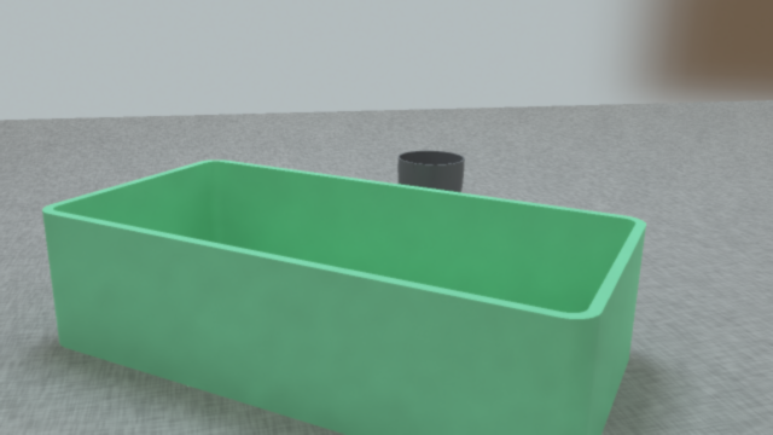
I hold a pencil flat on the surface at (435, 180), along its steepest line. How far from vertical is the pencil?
2°.
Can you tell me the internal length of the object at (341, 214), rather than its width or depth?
0.254 metres.
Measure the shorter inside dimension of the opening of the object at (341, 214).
0.122 metres.
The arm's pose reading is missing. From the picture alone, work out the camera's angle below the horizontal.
17°.
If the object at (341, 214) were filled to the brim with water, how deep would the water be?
0.065 metres.
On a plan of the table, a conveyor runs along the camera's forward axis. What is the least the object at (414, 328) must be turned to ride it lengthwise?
64°.
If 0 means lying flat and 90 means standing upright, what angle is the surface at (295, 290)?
90°.
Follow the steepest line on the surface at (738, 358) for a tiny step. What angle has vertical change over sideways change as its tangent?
0°.
